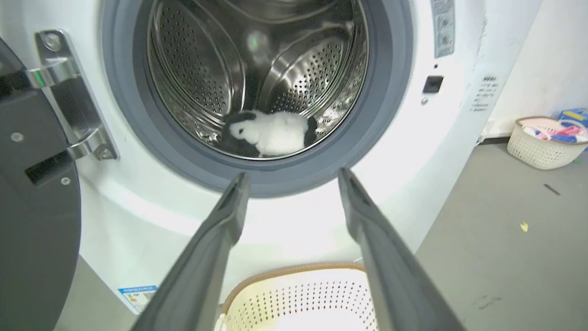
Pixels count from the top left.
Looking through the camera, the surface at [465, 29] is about 10 in away.
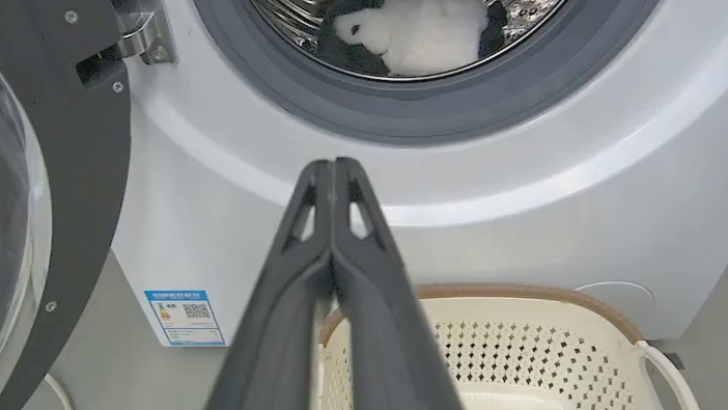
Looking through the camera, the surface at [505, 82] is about 17 in away.
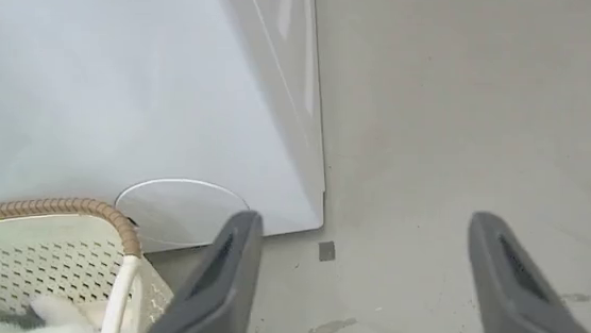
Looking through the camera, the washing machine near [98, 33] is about 12 in away.
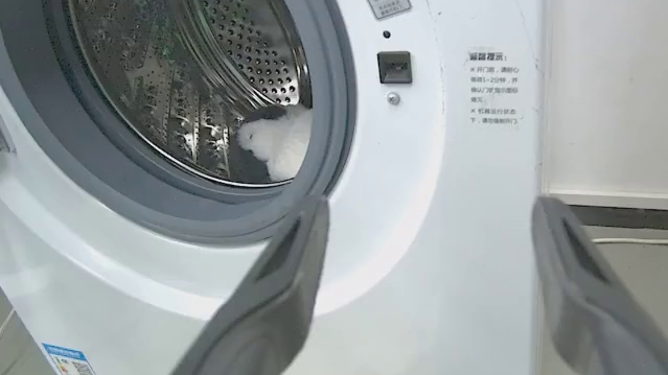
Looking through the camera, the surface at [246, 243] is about 19 in away.
